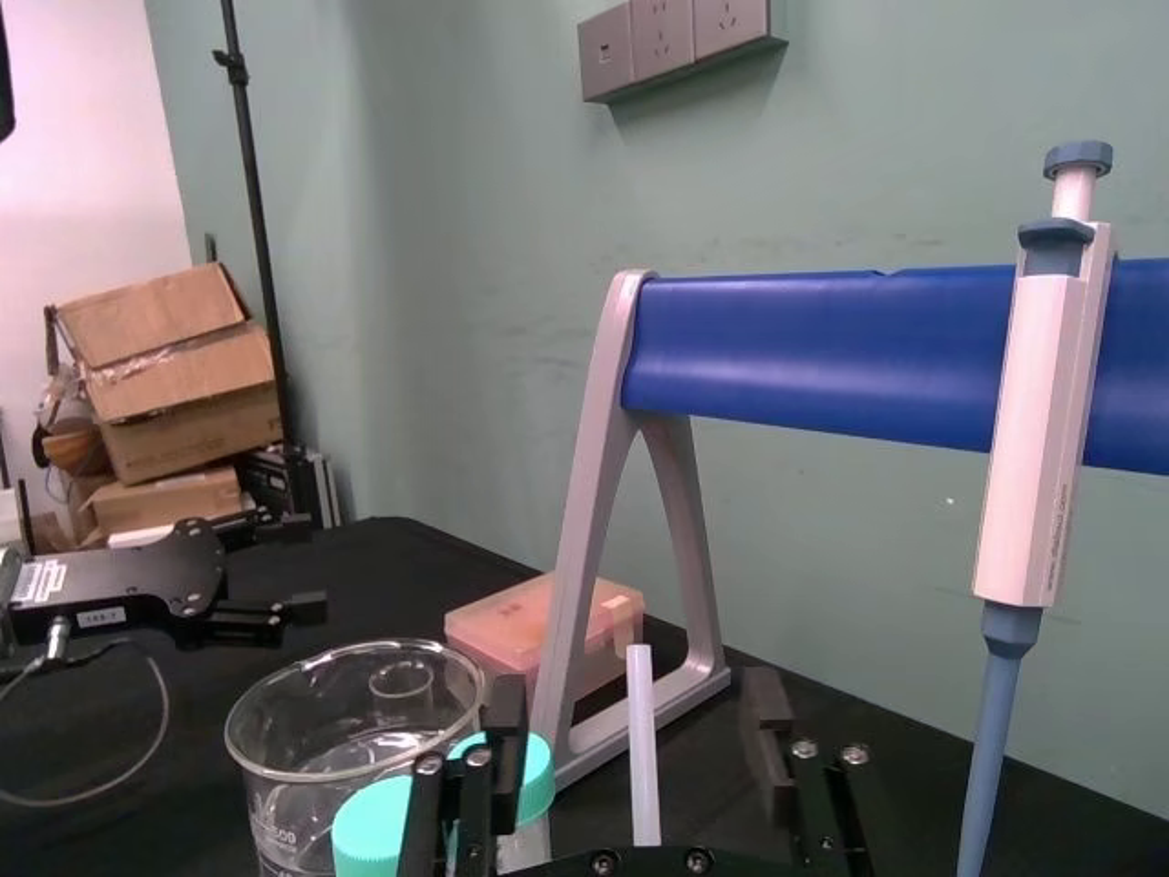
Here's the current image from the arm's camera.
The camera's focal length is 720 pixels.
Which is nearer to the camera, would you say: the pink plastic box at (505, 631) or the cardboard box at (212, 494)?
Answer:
pink plastic box
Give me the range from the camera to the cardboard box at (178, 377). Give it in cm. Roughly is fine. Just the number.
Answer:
167
